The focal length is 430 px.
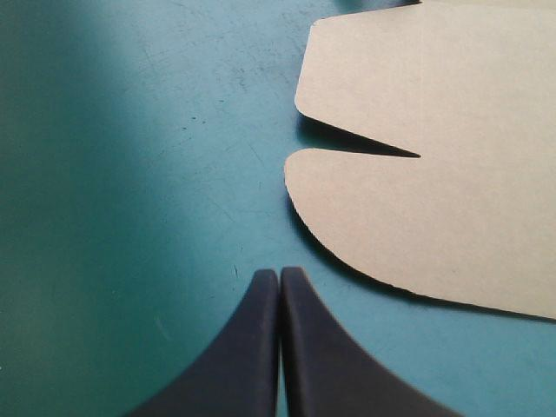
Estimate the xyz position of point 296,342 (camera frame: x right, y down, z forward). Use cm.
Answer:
(0.4, 2.9, 8.0)

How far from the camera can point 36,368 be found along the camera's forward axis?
224 millimetres

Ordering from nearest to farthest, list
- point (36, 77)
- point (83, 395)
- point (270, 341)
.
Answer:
1. point (270, 341)
2. point (83, 395)
3. point (36, 77)

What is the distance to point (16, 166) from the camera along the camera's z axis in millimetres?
301

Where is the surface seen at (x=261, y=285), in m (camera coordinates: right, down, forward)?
(-0.003, 0.024, 0.103)

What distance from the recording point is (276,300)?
97 millimetres

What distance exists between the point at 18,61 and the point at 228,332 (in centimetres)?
37.7

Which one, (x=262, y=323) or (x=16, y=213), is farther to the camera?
(x=16, y=213)

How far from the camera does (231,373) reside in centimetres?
6.9

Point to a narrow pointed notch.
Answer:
(365,148)

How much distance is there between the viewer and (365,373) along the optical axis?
69 mm

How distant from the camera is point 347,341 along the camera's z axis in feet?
0.263

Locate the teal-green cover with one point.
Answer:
(131, 192)

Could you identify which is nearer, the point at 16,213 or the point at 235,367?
the point at 235,367

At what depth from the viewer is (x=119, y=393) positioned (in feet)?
0.700

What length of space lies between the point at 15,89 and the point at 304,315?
35.1cm

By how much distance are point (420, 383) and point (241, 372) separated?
0.173 m

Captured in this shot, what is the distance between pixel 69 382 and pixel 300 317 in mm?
185

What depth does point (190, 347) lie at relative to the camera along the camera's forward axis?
0.227 metres
